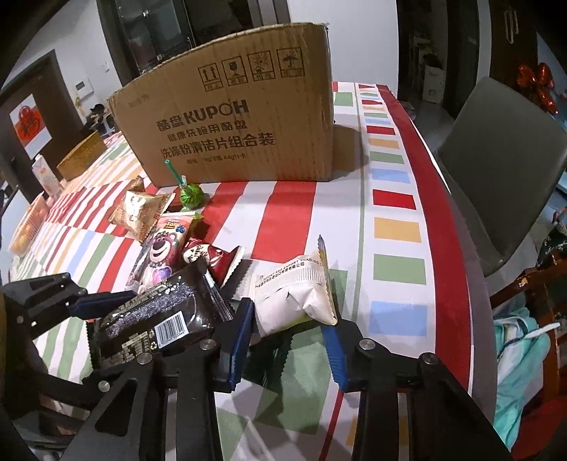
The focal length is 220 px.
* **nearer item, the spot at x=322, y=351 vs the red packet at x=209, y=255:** the spot at x=322, y=351
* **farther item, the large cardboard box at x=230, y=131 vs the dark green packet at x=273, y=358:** the large cardboard box
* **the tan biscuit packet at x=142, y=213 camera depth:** 7.6 inches
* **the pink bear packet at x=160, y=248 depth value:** 6.3 inches
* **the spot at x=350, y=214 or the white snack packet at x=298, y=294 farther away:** the spot at x=350, y=214
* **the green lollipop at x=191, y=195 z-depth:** 8.0 inches
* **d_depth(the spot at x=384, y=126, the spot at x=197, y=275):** 5.3 inches
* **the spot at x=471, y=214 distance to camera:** 17.7 inches
